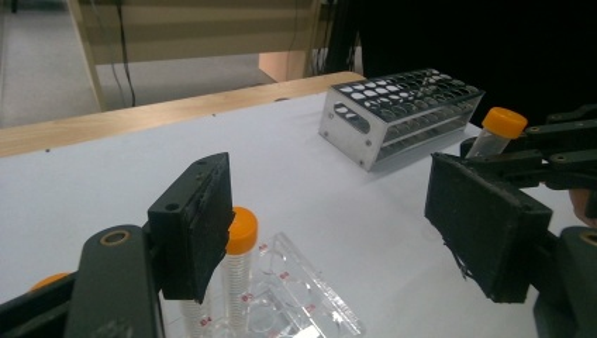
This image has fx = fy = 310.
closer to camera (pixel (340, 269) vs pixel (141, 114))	pixel (340, 269)
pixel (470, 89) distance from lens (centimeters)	47
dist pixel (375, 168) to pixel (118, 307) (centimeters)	37
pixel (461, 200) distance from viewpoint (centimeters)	9
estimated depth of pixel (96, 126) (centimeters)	42
